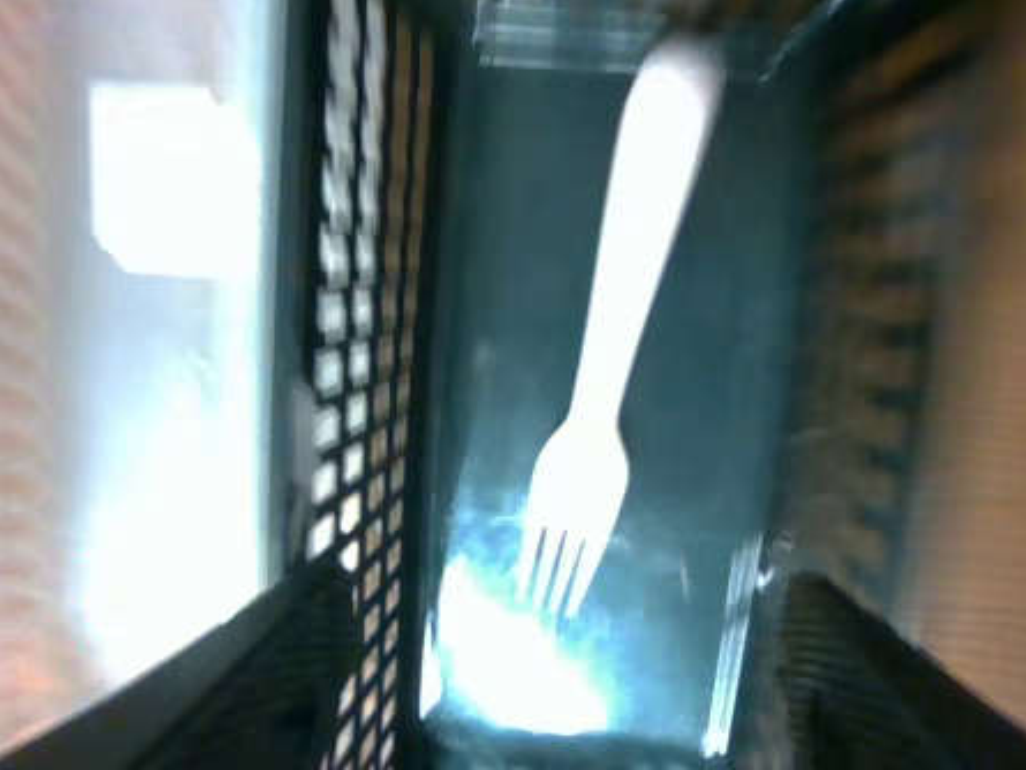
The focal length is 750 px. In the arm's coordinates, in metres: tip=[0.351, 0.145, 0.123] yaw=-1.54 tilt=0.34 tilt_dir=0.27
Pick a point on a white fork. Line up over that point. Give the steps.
White fork: pixel (582, 471)
Going straight down, the gripper lands at: (600, 426)
Gap right in the picture ≈ -0.005 m
Gap up in the picture ≈ -0.015 m
Picture right, in the arm's axes = (cos(yaw), sin(yaw)) = (cos(-1.54), sin(-1.54)) = (0.031, -1.000)
Picture up, in the arm's axes = (-sin(yaw), cos(yaw)) = (1.000, 0.031)
Move = gap right * picture right + gap up * picture up = -0.005 * (0.031, -1.000) + (-0.015) * (1.000, 0.031) = (-0.015, 0.005) m
Goal = tip + move = (0.351, 0.145) + (-0.015, 0.005) = (0.336, 0.150) m
Length of the move = sqrt((-0.015)^2 + 0.005^2) = 0.016 m
Already lined up (within 0.02 m)? 0.016 < 0.02, so yes
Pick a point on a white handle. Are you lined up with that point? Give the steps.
White handle: pixel (669, 111)
Going straight down, the gripper lands at: (600, 426)
Gap right in the picture ≈ 0.018 m
Gap up in the picture ≈ 0.090 m
Picture right, in the arm's axes = (cos(yaw), sin(yaw)) = (cos(-1.54), sin(-1.54)) = (0.031, -1.000)
Picture up, in the arm's axes = (-sin(yaw), cos(yaw)) = (1.000, 0.031)
Move = gap right * picture right + gap up * picture up = 0.018 * (0.031, -1.000) + 0.090 * (1.000, 0.031) = (0.091, -0.015) m
Goal = tip + move = (0.351, 0.145) + (0.091, -0.015) = (0.442, 0.130) m
Length of the move = sqrt(0.091^2 + (-0.015)^2) = 0.092 m
Lined up (within 0.02 m)? 0.092 >= 0.02, so no
